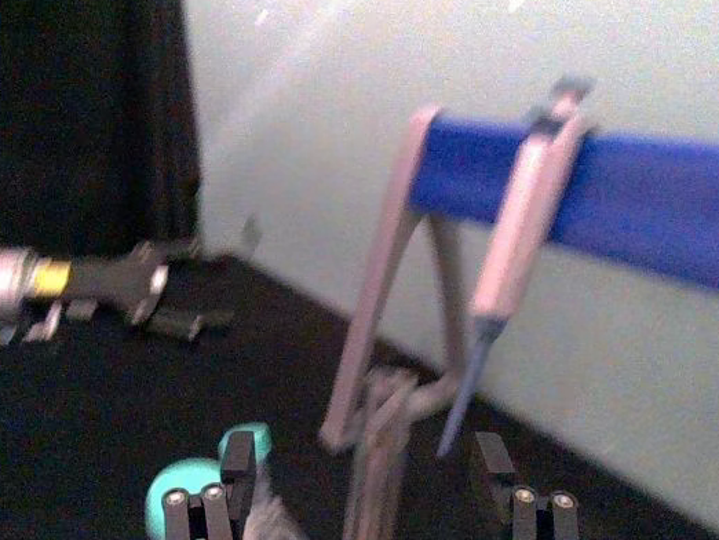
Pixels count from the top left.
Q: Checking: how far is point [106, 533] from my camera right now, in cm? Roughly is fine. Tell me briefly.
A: The distance from the camera to point [106, 533] is 35 centimeters.
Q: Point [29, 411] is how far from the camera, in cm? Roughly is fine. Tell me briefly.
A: The distance between the lens and point [29, 411] is 48 centimeters.
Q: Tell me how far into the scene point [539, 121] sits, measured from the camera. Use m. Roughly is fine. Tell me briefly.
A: In camera coordinates, point [539, 121] has a depth of 0.29 meters.
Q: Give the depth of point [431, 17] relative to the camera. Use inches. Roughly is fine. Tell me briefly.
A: Looking through the camera, point [431, 17] is about 21 inches away.
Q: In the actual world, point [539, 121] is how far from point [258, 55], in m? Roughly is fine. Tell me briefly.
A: The distance separating point [539, 121] and point [258, 55] is roughly 0.59 meters.
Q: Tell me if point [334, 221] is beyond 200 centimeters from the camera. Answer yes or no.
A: No.
